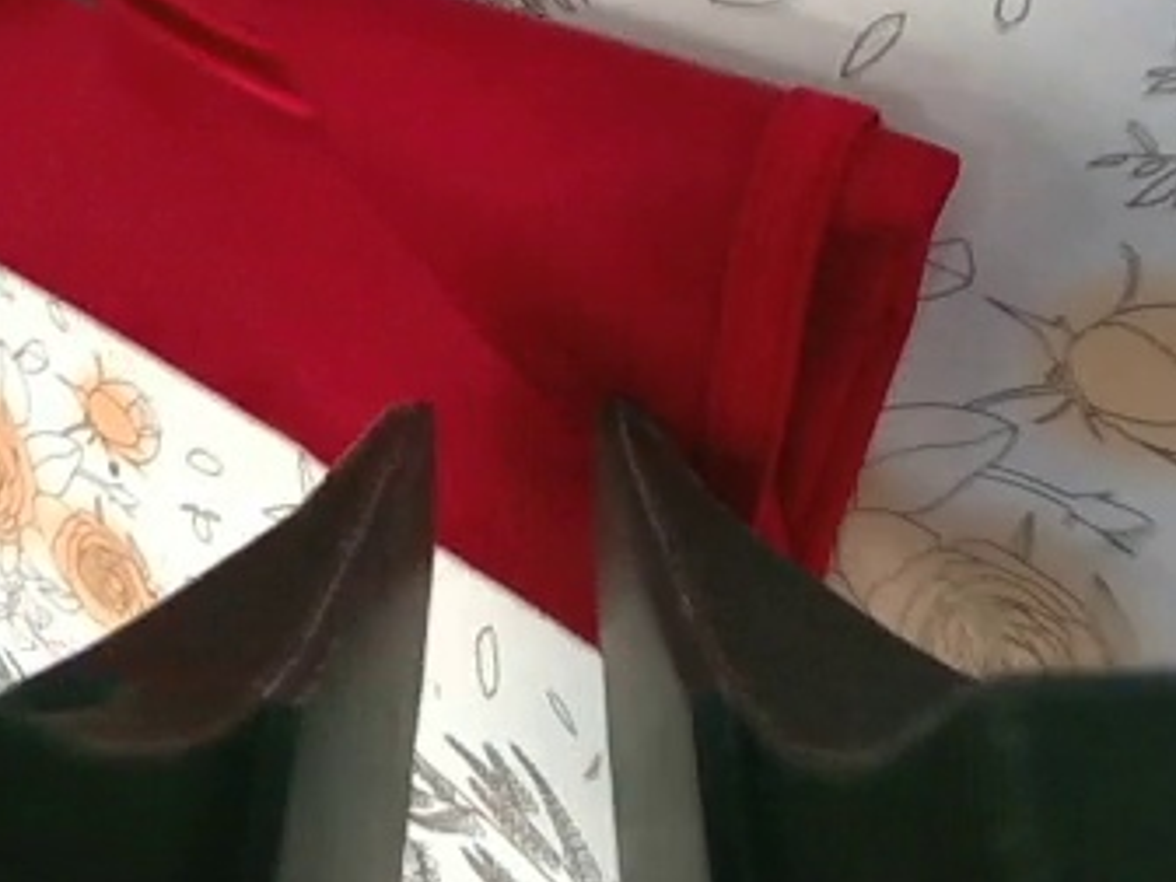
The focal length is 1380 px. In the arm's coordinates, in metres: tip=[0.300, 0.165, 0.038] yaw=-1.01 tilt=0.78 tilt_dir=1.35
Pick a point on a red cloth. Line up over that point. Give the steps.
Red cloth: pixel (341, 131)
Where the gripper would land: (582, 392)
Offset right in the picture ≈ -0.032 m
Offset up in the picture ≈ 0.027 m
Picture right, in the arm's axes = (cos(yaw), sin(yaw)) = (cos(-1.01), sin(-1.01)) = (0.532, -0.847)
Picture up, in the arm's axes = (-sin(yaw), cos(yaw)) = (0.847, 0.532)
Move = offset right × picture right + offset up × picture up = -0.032 × (0.532, -0.847) + 0.027 × (0.847, 0.532) = (0.006, 0.041) m
Goal = tip + move = (0.300, 0.165) + (0.006, 0.041) = (0.306, 0.206) m
Length of the move = √(0.006² + 0.041²) = 0.041 m
Lined up to begin with (within 0.02 m)? 0.041 ≥ 0.02, so no
